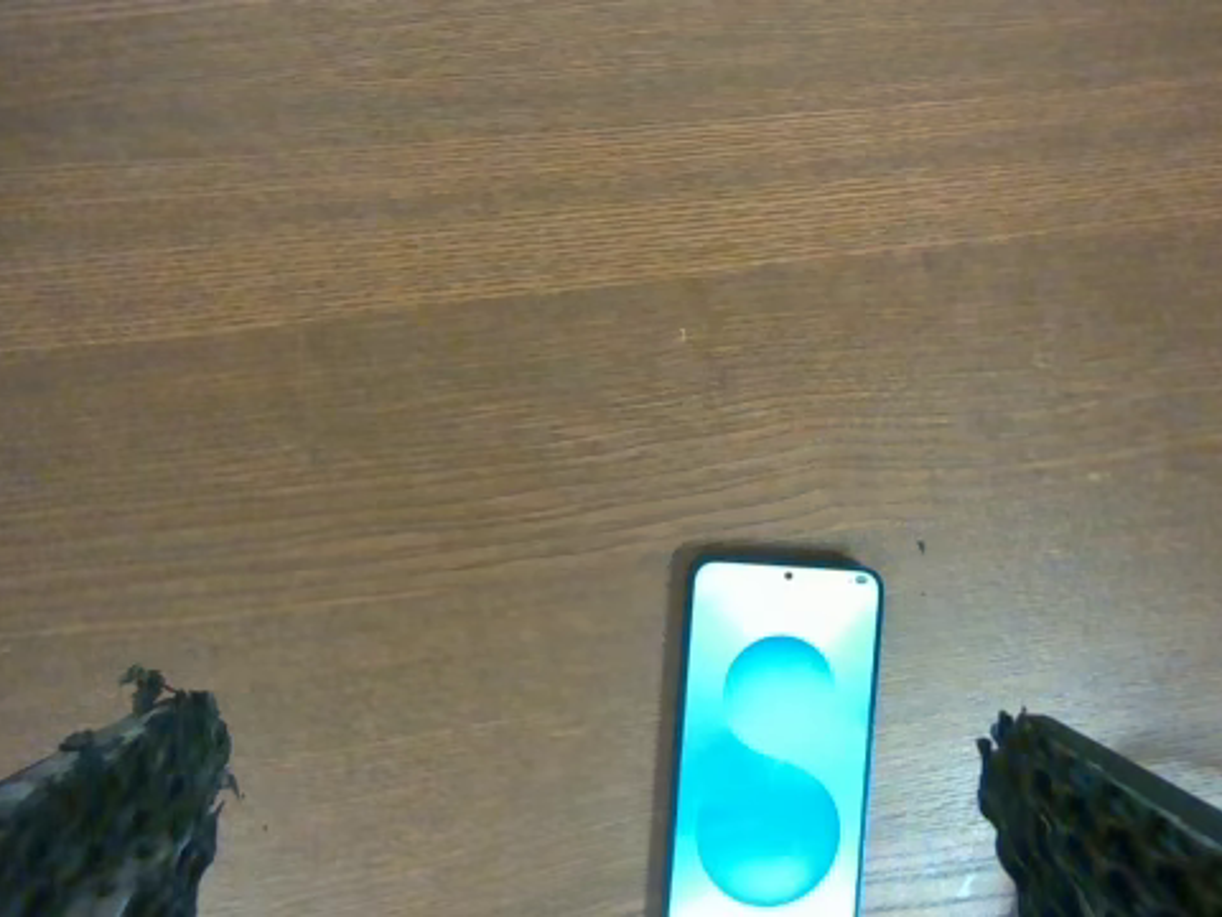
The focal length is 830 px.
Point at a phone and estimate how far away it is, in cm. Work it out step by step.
Pixel: (782, 622)
Endpoints: (679, 732), (869, 747)
Size in pixels = √((869 − 679)² + (747 − 732)²) = 191 px
Actual size ≈ 7.5 cm
Distance = focal length × actual size / size in pixels = 830 × 7.5 / 191 = 32.6 cm
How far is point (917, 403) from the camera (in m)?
0.336
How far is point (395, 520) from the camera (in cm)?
31.1
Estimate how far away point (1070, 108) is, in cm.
34.8
